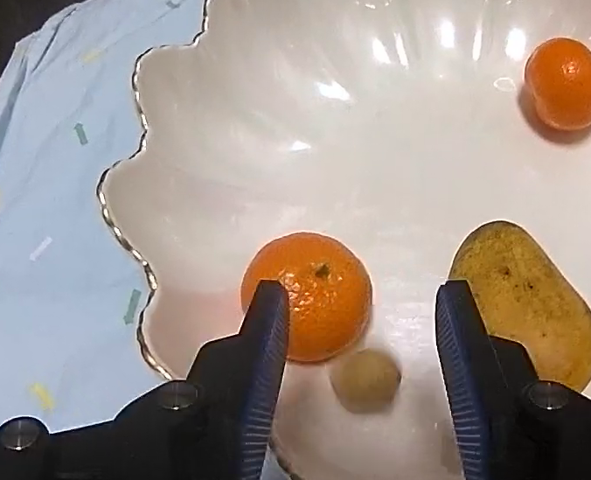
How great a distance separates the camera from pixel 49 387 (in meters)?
0.21

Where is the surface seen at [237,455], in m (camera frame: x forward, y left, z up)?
(0.076, 0.009, -0.033)

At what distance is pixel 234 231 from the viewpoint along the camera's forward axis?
8.88 inches

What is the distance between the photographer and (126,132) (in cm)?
28.0

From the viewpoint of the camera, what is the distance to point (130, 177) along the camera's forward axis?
0.19 meters

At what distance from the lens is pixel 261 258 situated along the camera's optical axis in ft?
0.63

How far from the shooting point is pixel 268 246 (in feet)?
0.64

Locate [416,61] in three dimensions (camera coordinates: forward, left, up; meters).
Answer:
(0.268, -0.063, 0.094)

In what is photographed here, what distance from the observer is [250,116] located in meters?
0.25

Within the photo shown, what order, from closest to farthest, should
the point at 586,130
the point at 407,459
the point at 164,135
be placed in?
the point at 407,459
the point at 164,135
the point at 586,130

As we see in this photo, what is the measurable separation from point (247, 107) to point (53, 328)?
13.7cm

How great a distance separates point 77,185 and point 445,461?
0.22 metres

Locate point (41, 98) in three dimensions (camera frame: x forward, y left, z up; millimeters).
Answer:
(298, 159, 81)

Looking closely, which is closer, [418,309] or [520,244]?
[520,244]

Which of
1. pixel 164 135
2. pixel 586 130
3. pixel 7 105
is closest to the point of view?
pixel 164 135

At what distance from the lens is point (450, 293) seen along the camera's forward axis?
113 mm

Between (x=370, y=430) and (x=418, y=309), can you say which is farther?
(x=418, y=309)

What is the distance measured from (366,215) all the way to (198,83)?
9.5 centimetres

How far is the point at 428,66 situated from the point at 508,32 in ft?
0.16

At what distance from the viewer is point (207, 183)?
22.5 centimetres

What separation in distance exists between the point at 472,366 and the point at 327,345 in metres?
0.10

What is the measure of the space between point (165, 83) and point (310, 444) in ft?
0.50

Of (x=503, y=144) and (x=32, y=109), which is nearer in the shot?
(x=503, y=144)
